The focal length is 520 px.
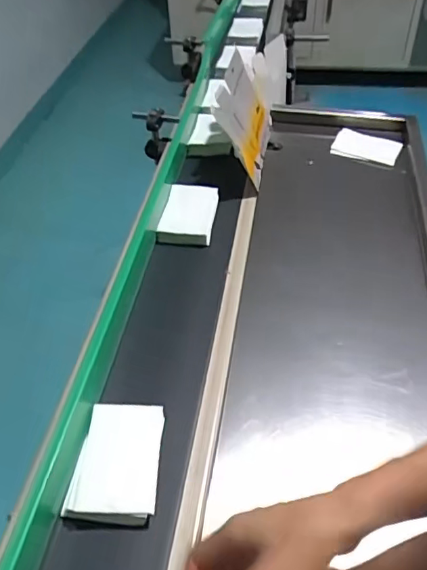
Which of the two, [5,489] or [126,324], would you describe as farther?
[5,489]

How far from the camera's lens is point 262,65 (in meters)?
0.891

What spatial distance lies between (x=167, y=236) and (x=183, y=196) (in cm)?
7.9

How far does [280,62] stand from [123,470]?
30.37 inches

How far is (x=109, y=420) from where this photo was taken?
0.491 metres

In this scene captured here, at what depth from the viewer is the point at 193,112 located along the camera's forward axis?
924mm

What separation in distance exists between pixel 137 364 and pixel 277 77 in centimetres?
58.3

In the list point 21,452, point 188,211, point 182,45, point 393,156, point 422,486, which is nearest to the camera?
point 422,486

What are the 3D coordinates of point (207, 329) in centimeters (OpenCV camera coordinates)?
(-0.9, 6.5, 75.3)

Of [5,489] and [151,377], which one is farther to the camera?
[5,489]

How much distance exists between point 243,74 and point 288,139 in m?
0.168

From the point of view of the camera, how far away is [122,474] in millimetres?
460

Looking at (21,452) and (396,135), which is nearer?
(396,135)

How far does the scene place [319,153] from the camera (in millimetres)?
915

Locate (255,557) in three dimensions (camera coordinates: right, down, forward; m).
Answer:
(0.028, 0.182, 0.349)

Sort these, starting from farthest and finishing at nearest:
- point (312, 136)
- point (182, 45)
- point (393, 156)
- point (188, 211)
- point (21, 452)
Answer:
point (21, 452)
point (182, 45)
point (312, 136)
point (393, 156)
point (188, 211)

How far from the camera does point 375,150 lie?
0.859 m

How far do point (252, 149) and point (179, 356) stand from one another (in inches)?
13.48

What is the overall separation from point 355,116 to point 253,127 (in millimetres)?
198

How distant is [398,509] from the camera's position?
1.103 feet

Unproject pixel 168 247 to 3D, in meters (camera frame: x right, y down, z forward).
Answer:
(-0.061, -0.051, 0.702)

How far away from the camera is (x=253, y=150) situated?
2.691 ft

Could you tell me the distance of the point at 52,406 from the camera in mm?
1271
